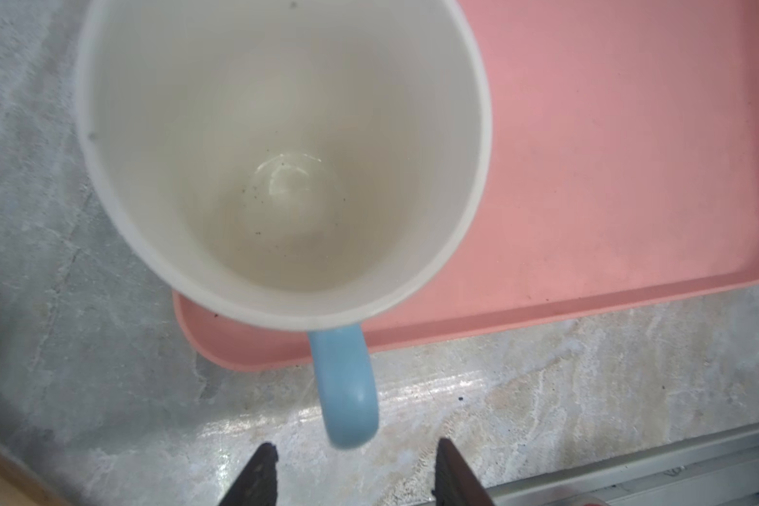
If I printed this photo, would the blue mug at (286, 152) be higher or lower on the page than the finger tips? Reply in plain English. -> The blue mug at (286, 152) is higher in the photo.
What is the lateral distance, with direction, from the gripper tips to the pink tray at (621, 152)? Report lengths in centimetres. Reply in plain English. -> Something like 16.5 cm right.
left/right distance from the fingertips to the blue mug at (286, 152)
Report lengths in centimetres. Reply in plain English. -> 3.0 cm left or so.
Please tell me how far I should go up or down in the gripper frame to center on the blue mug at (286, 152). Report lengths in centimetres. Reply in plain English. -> Just 6.6 cm up.
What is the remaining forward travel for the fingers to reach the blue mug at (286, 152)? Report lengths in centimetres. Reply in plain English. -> 9.2 cm.
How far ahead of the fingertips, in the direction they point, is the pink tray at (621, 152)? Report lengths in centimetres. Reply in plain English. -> I'd say 14.5 cm.
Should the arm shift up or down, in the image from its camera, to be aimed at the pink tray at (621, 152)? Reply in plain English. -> Camera frame says up.
